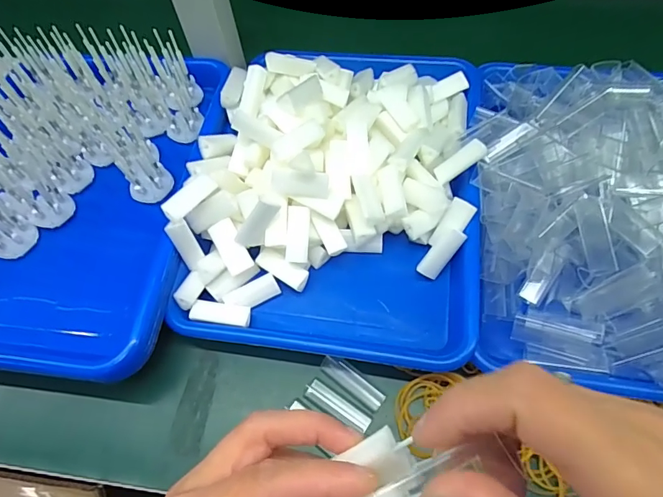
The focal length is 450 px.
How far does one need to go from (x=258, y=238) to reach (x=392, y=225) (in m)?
0.113

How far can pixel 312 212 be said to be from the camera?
14.48 inches

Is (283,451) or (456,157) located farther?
(456,157)

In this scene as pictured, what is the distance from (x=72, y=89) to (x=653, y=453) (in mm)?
518

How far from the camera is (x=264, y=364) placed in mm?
356

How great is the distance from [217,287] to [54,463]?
175 millimetres

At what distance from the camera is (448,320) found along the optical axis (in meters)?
0.359

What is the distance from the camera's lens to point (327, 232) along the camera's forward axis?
14.55 inches

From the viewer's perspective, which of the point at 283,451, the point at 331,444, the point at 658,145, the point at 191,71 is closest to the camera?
the point at 331,444

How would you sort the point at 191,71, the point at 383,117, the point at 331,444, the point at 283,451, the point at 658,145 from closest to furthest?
the point at 331,444, the point at 283,451, the point at 658,145, the point at 383,117, the point at 191,71

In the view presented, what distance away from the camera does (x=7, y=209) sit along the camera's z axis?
38.8 cm

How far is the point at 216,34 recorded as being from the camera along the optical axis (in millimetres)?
448

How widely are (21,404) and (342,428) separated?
0.958 ft

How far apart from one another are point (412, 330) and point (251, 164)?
195 mm

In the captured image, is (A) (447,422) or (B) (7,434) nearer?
(A) (447,422)

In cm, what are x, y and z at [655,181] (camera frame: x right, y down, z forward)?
(23.6, -4.9, 32.5)

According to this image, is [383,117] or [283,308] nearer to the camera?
[283,308]

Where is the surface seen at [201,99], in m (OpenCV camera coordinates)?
(-0.137, -0.156, 0.467)

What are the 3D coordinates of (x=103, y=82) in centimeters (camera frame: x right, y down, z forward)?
(-22.9, -16.7, 44.9)

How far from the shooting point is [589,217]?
333 millimetres

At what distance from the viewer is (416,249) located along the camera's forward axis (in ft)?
1.273

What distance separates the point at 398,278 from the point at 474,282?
0.208 ft

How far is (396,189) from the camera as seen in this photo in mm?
375
